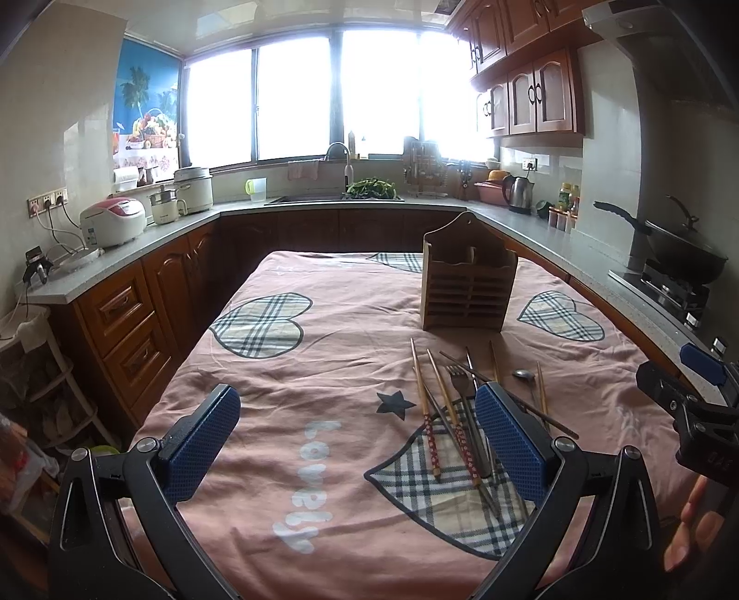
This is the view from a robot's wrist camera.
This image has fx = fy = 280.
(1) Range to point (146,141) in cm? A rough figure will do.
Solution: 142
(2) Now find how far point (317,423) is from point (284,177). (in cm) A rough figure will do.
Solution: 201
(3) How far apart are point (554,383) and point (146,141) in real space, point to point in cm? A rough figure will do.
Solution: 250
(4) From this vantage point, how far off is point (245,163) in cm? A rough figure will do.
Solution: 202
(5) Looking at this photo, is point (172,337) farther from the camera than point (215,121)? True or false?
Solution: false
